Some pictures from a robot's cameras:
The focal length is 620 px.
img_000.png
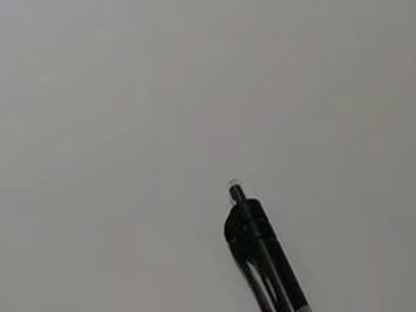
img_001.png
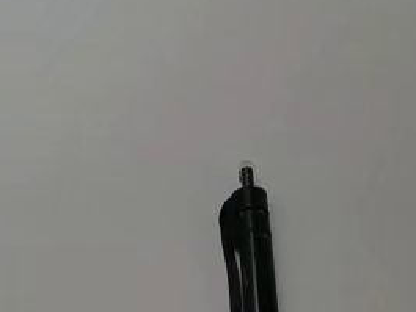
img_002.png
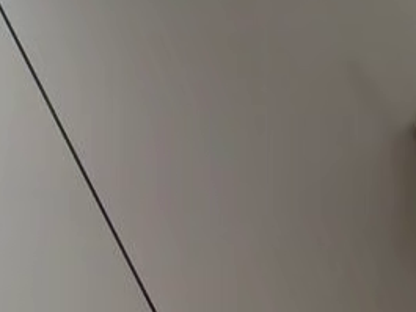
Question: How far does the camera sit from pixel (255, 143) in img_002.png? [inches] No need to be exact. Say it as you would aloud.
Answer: Thirty inches.

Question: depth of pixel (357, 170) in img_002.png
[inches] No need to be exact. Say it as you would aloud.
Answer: Thirty-four inches.

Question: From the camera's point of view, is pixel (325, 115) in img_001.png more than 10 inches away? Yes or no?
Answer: No.

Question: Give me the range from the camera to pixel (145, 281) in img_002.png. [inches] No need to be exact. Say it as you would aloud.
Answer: Twenty-three inches.

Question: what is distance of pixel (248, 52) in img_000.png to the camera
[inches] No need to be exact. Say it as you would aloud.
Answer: Ten inches.

